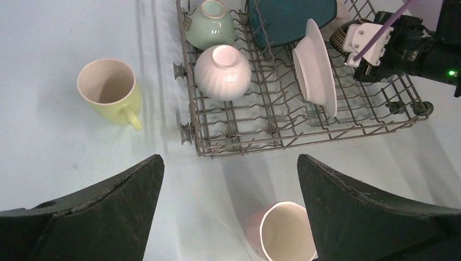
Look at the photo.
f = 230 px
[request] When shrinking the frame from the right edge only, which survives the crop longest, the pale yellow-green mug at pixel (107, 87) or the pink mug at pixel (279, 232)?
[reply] The pale yellow-green mug
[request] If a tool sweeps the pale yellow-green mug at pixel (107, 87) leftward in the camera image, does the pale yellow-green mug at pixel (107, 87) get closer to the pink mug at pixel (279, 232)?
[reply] No
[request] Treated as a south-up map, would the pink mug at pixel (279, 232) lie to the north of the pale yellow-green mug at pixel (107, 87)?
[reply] Yes
